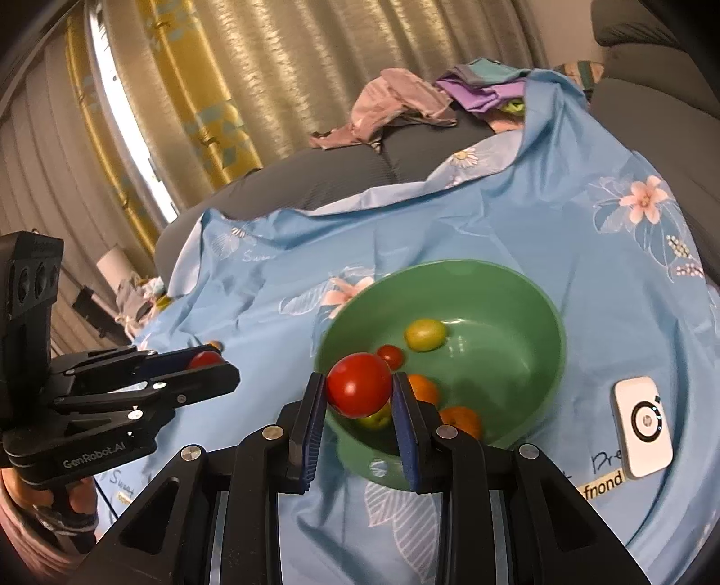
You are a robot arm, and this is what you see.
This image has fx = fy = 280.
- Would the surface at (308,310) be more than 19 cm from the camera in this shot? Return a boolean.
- True
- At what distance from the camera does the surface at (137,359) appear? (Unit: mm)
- 131 mm from the camera.
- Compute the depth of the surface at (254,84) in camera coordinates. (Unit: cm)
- The camera is 73.9 cm from the surface at (254,84).
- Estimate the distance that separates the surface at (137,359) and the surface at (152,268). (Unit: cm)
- About 141.5 cm apart.
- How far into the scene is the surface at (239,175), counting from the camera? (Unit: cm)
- About 96.5 cm from the camera.
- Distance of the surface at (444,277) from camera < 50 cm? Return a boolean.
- True
